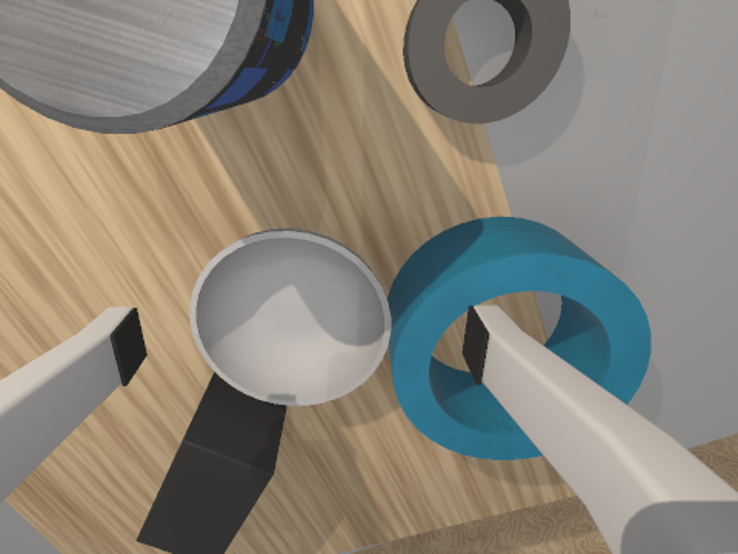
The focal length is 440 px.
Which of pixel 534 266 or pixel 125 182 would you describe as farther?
pixel 125 182

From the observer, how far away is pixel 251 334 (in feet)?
0.765

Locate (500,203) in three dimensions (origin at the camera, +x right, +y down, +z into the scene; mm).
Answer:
(62, -35, 216)

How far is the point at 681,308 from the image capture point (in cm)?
24.5

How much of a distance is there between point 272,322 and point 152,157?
0.101 meters

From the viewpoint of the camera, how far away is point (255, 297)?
228 mm

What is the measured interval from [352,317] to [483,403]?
80 mm

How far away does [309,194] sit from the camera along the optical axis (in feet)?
0.688

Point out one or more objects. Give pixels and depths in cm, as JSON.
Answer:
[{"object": "block", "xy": [216, 473], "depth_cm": 20.4}, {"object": "bowl", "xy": [291, 317], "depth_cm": 23.4}]

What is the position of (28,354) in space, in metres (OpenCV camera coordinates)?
(-0.202, 0.046, 0.243)

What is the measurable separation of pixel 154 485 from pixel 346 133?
26.6cm

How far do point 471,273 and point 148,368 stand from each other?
193 millimetres

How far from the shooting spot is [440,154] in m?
0.205

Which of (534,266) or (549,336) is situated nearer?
(534,266)

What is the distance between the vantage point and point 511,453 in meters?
0.219

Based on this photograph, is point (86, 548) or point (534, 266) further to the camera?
point (86, 548)

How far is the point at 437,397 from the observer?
21.0 cm

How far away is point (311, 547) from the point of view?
0.320 m
